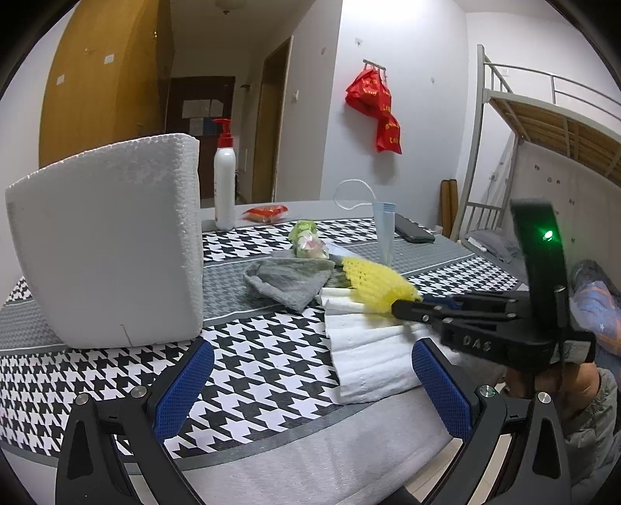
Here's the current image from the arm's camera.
How far is the spot at pixel 362,403 away from the spot at pixel 496,362?
[A] 0.2 ft
[B] 0.3 ft
Answer: [B] 0.3 ft
Relative to the camera, is the spot at pixel 362,403 nearer than the spot at pixel 424,117?
[A] Yes
[B] No
Answer: [A] Yes
What depth would a depth sensor at the camera report for the spot at pixel 251,195?
[A] 4.6 ft
[B] 2.2 ft
[C] 9.4 ft
Answer: [C] 9.4 ft
How distant is the spot at pixel 380,187 from the spot at pixel 424,117?
[A] 2.6 ft
[B] 0.6 ft
[C] 1.2 ft
Answer: [A] 2.6 ft
Of the spot at pixel 380,187 and the spot at pixel 438,188, which lies nearer to the camera?
[A] the spot at pixel 438,188
[B] the spot at pixel 380,187
Answer: [B] the spot at pixel 380,187
distance the spot at pixel 438,188 and the spot at pixel 251,195
[A] 11.2 ft
[B] 7.2 ft
[C] 17.5 ft
[D] 27.3 ft
Answer: [B] 7.2 ft
